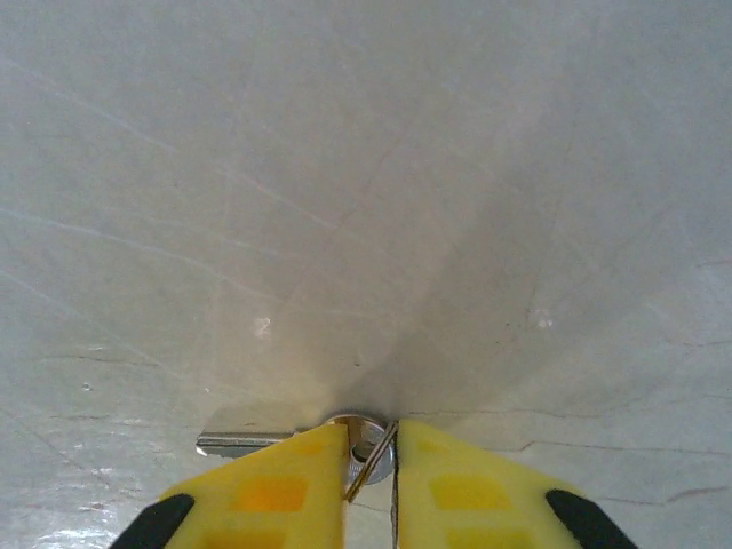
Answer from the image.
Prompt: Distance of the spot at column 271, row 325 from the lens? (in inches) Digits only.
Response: 3.3

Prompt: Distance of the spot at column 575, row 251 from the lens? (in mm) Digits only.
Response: 71

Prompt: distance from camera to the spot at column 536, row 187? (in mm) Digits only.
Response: 67

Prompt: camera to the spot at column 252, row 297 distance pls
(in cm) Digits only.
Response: 8.1

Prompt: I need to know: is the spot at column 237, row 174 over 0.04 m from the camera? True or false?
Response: True.

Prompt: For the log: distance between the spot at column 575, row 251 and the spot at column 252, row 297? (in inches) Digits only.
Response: 2.2

